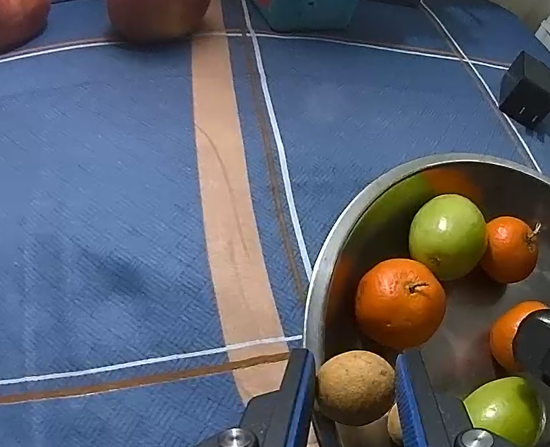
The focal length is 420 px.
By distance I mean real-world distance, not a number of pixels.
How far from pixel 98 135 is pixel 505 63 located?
376mm

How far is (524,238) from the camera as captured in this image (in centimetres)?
18.5

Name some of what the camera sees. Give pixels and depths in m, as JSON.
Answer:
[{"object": "brown fruit", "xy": [355, 385], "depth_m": 0.113}]

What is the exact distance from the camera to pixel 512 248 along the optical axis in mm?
184

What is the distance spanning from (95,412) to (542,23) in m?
0.673

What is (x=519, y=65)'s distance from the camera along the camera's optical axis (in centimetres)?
29.3

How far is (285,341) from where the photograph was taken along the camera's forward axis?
0.564 feet

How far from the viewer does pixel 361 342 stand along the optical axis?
174 mm

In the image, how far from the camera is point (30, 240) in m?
0.178

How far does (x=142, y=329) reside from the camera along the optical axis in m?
0.166

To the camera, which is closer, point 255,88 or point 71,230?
point 71,230

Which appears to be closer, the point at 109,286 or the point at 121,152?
the point at 109,286

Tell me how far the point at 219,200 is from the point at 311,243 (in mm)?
50

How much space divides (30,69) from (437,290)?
29.0cm

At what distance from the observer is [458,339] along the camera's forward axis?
18.4cm

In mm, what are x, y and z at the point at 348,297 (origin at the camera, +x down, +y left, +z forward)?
(31, -31, 171)

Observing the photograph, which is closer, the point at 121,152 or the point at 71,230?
the point at 71,230

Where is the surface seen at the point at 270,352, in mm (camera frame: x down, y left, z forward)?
(54, 3, 168)
